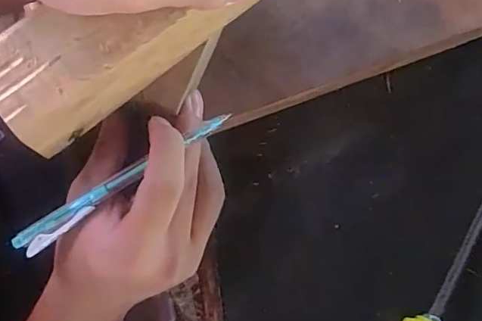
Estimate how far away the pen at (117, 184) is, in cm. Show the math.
Opposite edges: (17, 250), (221, 114)
True size across the line of sight ≈ 13.3 cm
Size in pixels = √((221 − 17)² + (250 − 114)²) = 245 px
Focal length ≈ 480 px
Distance from the camera = focal length × true size ÷ size in pixels = 480 × 13.3 ÷ 245 = 26.1 cm
